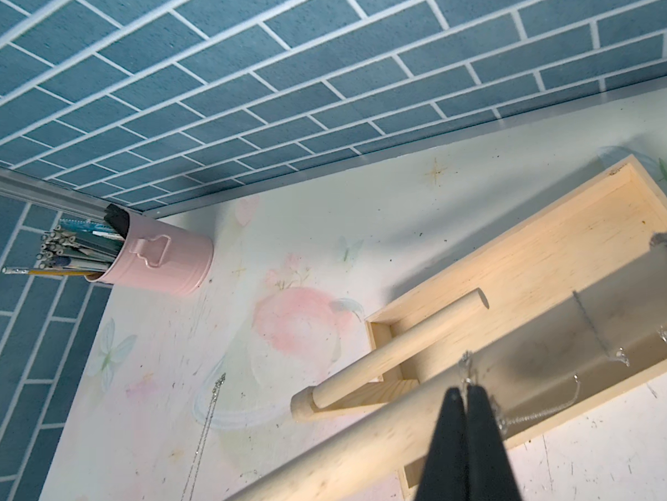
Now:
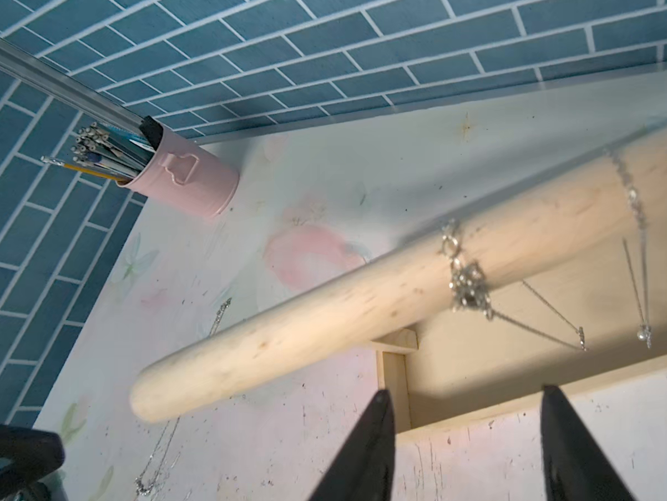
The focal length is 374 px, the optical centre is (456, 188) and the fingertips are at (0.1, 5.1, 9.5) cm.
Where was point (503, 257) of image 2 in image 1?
[512, 391]
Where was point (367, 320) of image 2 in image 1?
[409, 452]
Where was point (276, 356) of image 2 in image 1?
[335, 491]
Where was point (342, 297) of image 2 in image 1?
[385, 436]
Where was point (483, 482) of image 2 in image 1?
out of view
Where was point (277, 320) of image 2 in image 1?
[331, 461]
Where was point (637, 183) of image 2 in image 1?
[601, 327]
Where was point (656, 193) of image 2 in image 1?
[616, 332]
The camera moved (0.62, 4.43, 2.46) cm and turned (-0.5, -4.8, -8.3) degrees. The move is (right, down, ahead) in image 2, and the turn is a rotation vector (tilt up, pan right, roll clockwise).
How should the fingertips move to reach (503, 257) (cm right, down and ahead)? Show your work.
Match in image 1: (512, 391)
Lens distortion: small, but non-square pixels can throw off triangulation
Depth by eye ≈ 8.9 cm
Right of the camera ≈ 1.1 cm
Down from the camera ≈ 1.5 cm
Offset = (right, down, depth) - fingertips = (1.1, 1.5, 8.9) - (0.1, 5.1, 9.5) = (1.0, -3.6, -0.6) cm
Between the fingers? no
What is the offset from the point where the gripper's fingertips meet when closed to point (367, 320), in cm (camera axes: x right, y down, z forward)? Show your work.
Match in image 1: (409, 452)
Lens distortion: small, but non-square pixels can throw off triangulation
Depth by eye ≈ 10.0 cm
Right of the camera ≈ -2.4 cm
Down from the camera ≈ 3.3 cm
Offset = (right, down, depth) - fingertips = (-2.4, 3.3, 10.0) - (0.1, 5.1, 9.5) = (-2.5, -1.8, 0.5) cm
Between the fingers? maybe
